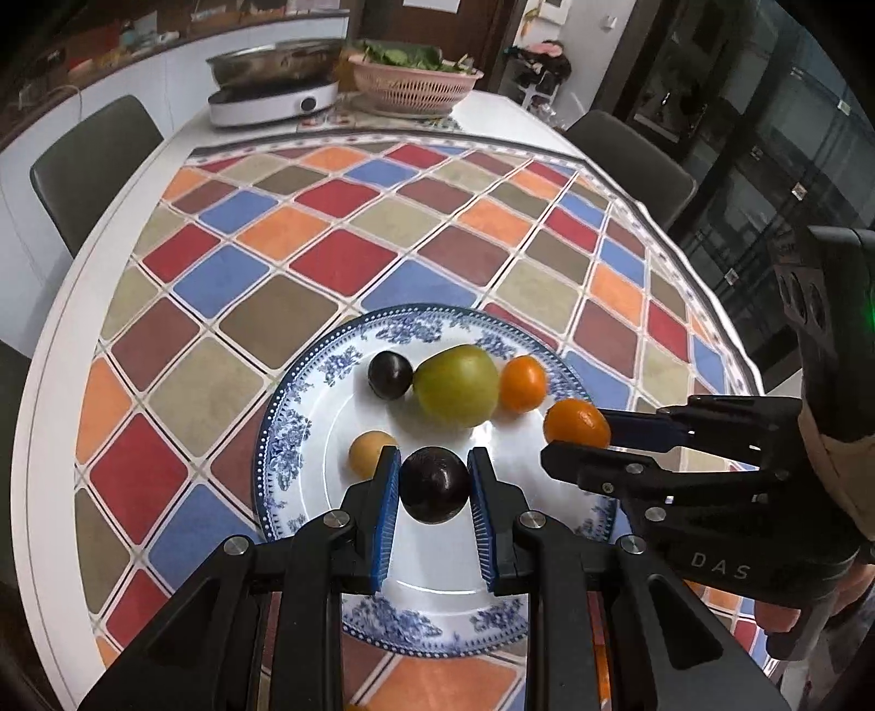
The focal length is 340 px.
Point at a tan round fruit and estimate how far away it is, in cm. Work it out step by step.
Location: (366, 448)
Edge pixels: (352, 470), (384, 432)
Apparent size = sqrt((384 - 352)^2 + (470 - 432)^2) = 50 px
Physical size ≈ 2.6 cm
Depth = focal length * physical size / apparent size = 340 * 2.6 / 50 = 17.7 cm
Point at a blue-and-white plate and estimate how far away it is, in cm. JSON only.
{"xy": [432, 606], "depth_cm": 14.2}
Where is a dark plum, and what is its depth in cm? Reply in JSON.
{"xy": [432, 477], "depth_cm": 10.5}
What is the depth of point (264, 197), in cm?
29.0
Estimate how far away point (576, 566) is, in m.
0.061
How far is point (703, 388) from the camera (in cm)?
27.4
